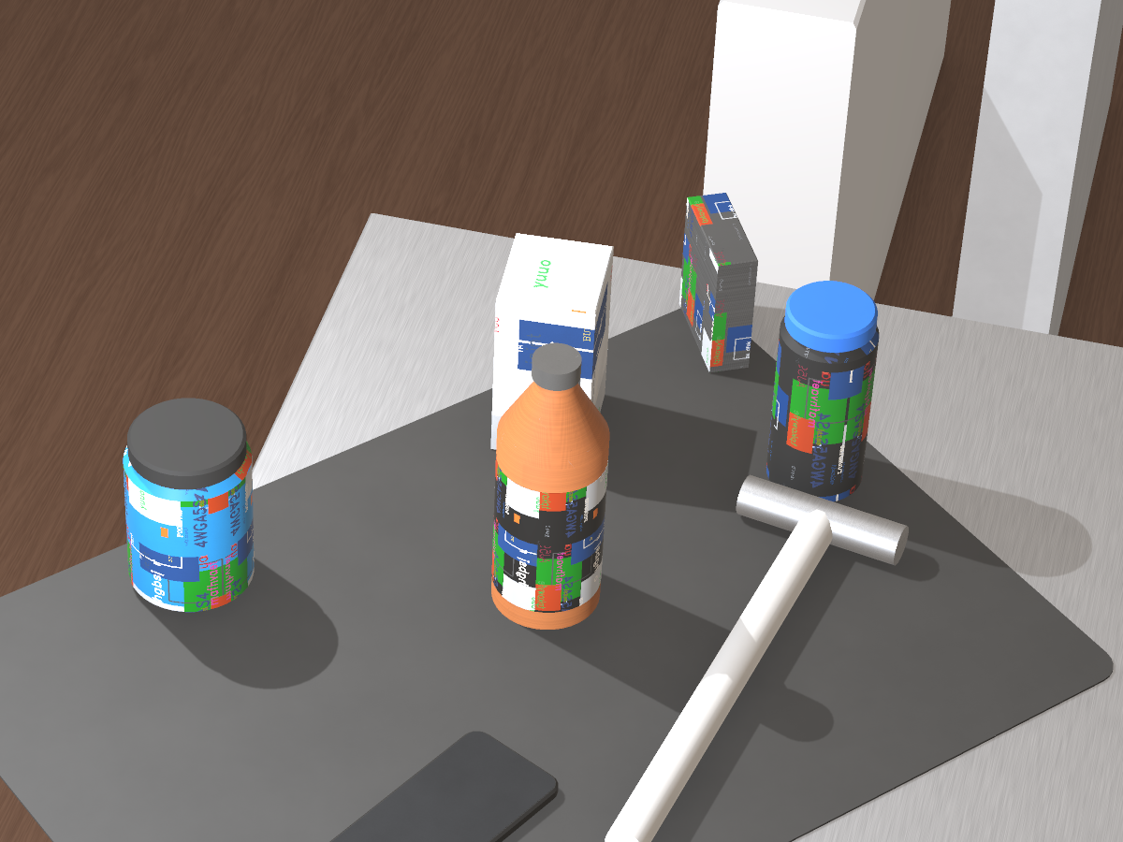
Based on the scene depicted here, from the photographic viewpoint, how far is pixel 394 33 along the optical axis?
4.41m

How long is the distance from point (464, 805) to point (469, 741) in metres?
0.05

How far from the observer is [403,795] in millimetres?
2275

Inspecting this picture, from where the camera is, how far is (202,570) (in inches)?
93.29

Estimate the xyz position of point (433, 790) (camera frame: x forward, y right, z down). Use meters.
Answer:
(2.279, -0.077, 0.222)

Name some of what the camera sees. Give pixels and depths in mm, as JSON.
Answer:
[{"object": "bottle", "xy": [549, 498], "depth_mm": 2326}]

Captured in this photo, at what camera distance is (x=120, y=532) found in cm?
374.7

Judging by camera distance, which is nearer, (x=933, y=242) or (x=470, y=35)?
(x=933, y=242)

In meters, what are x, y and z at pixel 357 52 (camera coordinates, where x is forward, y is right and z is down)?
(4.380, -0.236, -0.425)

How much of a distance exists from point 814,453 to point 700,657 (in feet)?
0.55

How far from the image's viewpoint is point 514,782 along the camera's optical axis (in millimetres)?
2286

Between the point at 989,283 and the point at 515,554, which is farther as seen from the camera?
the point at 989,283

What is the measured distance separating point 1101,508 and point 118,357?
1661 mm

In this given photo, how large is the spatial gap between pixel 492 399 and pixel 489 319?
14.7 cm

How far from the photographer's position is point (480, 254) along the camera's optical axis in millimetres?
2689

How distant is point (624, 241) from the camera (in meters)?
4.13

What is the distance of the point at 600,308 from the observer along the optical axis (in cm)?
246.3

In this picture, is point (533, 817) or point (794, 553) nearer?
point (533, 817)
